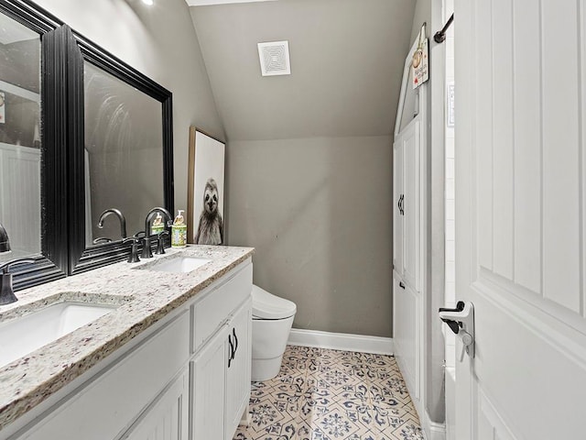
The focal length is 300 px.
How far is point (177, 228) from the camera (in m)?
1.771
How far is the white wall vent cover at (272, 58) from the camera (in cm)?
216.2
